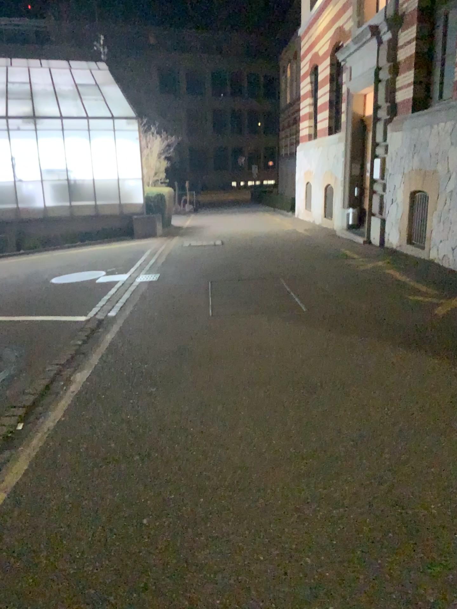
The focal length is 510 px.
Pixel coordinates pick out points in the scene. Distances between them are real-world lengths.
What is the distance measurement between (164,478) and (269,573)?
0.87 m

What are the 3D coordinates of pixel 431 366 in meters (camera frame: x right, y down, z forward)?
(1.60, 0.54, 3.98)

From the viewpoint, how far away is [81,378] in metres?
4.20

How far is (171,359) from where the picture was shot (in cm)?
447

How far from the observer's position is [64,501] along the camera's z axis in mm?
2520

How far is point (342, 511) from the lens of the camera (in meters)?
2.33

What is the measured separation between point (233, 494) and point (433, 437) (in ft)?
4.11

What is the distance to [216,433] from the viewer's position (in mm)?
3141

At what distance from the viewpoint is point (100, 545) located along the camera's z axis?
220 centimetres

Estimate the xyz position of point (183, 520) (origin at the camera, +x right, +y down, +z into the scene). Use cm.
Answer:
(-20, 103, 233)

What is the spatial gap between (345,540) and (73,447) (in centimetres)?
170

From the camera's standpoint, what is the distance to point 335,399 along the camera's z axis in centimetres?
352

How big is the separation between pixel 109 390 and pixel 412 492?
7.64 feet

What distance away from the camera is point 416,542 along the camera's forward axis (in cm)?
212

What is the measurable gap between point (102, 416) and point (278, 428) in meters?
1.21

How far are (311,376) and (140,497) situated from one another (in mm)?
1840

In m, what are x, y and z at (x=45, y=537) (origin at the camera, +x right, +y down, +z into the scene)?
(-0.82, 1.07, 2.27)

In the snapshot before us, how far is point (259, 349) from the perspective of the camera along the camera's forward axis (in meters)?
4.59
